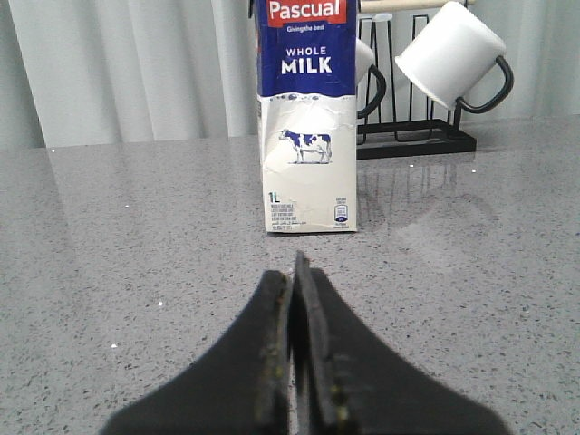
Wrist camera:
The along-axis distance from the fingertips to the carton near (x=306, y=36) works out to 230 millimetres.
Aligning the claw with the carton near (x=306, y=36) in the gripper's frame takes 15 millimetres to the right and 69 millimetres up.
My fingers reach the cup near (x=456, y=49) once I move 183 millimetres to the right, 54 millimetres up and 406 millimetres forward.
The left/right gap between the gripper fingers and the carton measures 15 millimetres to the right.
